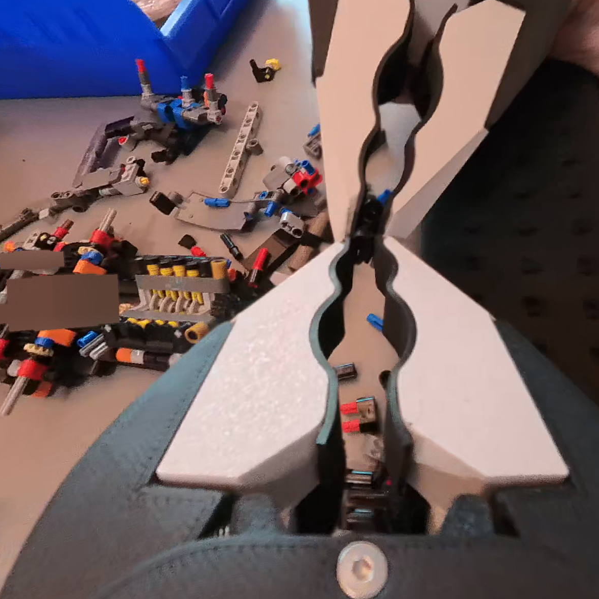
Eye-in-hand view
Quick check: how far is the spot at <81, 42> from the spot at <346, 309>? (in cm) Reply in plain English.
In the real scene, the spot at <81, 42> and the spot at <346, 309> are separated by 30.1 centimetres, point to point.
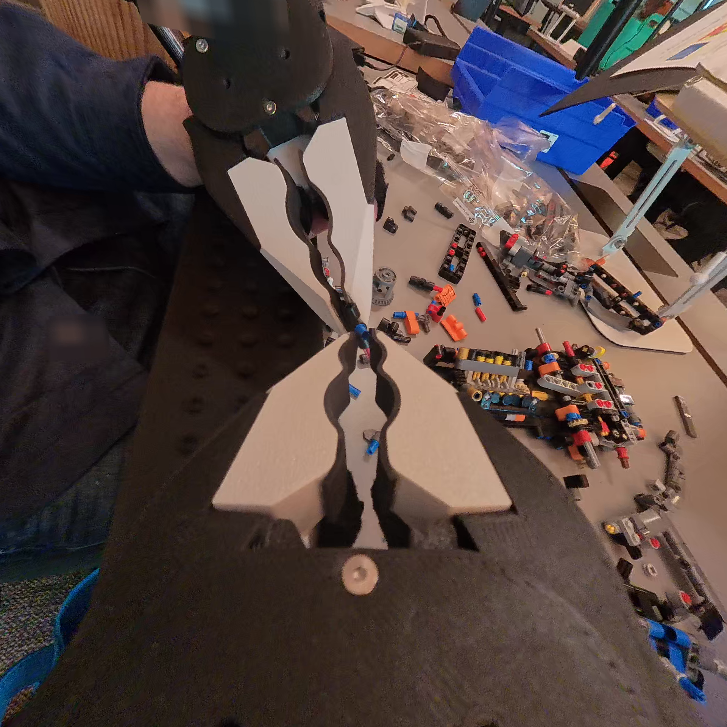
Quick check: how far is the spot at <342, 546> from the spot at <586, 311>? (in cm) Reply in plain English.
In the real scene, the spot at <342, 546> and the spot at <586, 311> are separated by 38.3 centimetres, point to point.
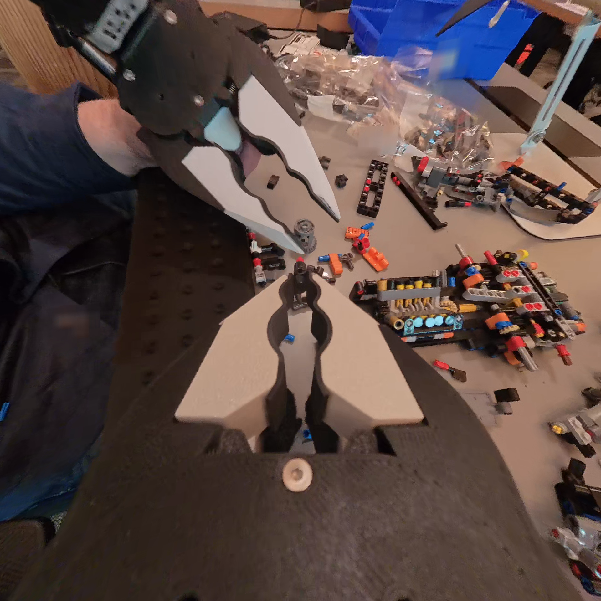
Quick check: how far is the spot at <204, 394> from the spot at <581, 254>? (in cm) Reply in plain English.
In the real scene, the spot at <204, 394> and the spot at <581, 254> are separated by 42.1 centimetres, point to point.
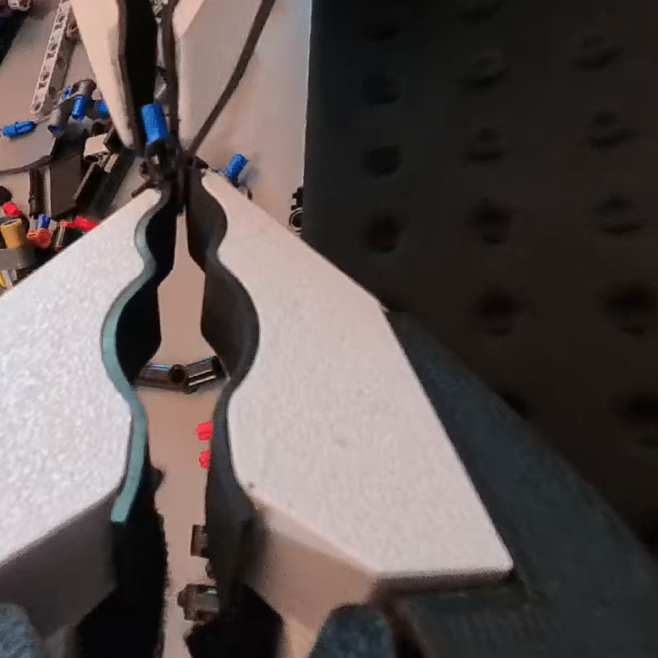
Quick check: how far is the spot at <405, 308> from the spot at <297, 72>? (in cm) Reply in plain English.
In the real scene, the spot at <405, 308> and the spot at <297, 72> are separated by 10.8 centimetres, point to point.
